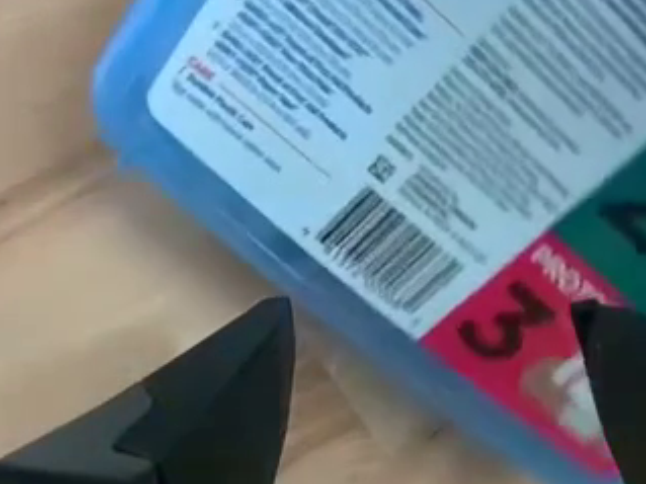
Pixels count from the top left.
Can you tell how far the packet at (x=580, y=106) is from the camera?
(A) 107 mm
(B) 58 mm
A
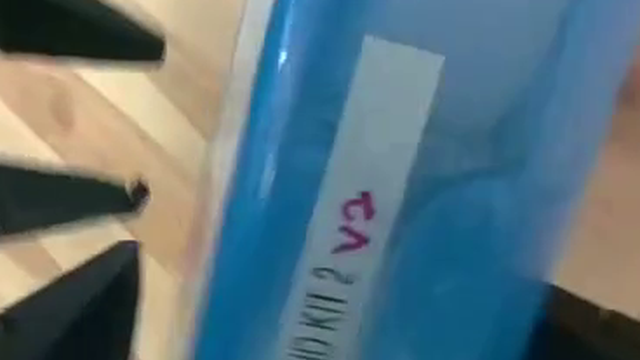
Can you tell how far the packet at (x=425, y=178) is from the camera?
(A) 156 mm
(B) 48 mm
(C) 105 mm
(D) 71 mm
D
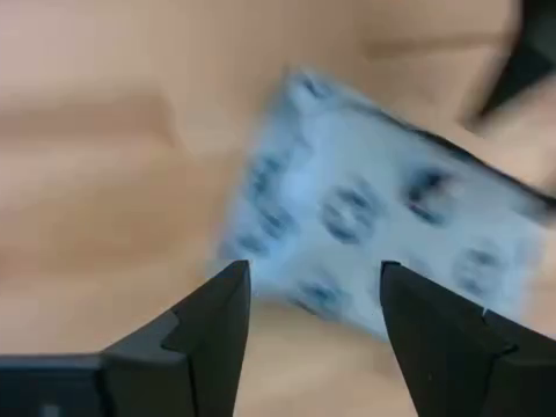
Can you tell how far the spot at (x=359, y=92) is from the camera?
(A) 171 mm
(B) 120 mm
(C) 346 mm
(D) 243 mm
D
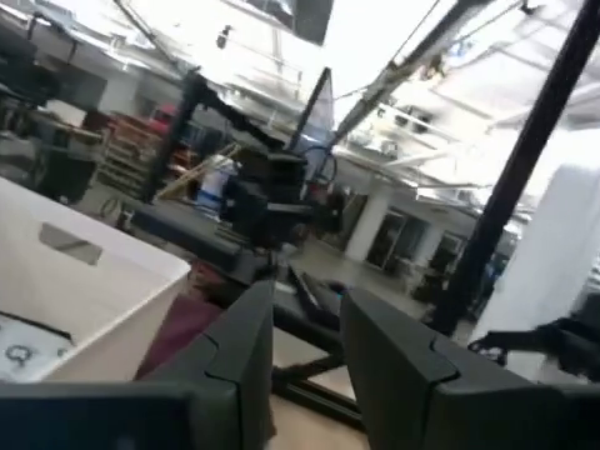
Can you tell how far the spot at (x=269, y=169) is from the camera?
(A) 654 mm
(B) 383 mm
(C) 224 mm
A
